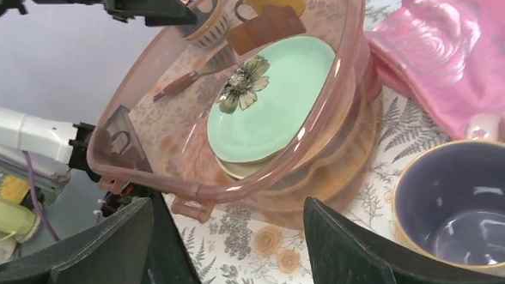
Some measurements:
1. Tell me the sideways offset of the grey mug @ (462, 201) relative to the end effector.
18.9 centimetres right
2. How far ahead of the fingertips is the grey mug @ (462, 201), measured along the gripper's pointing direction?
6.9 centimetres
